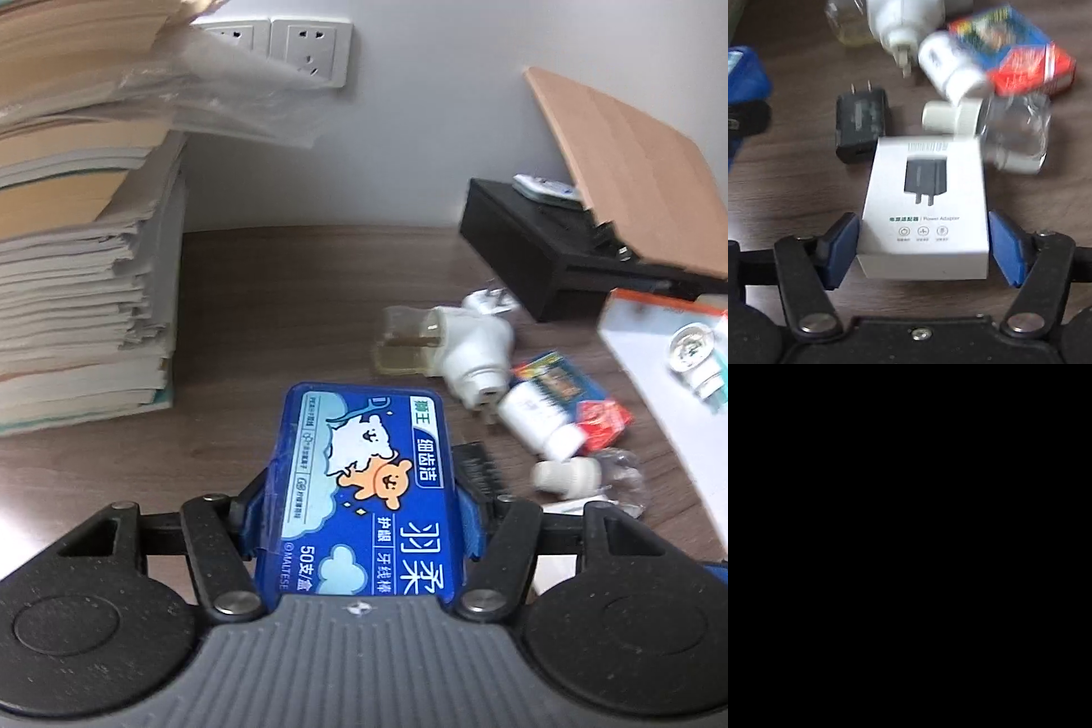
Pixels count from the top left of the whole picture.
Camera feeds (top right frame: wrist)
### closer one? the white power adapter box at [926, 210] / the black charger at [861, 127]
the white power adapter box

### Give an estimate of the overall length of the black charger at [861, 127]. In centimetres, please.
approx. 4.9 cm

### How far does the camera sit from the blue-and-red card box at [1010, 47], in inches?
approx. 9.6 in

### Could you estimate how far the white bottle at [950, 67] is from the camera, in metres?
approx. 0.227 m

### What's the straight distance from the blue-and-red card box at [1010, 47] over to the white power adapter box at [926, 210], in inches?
approx. 6.1 in

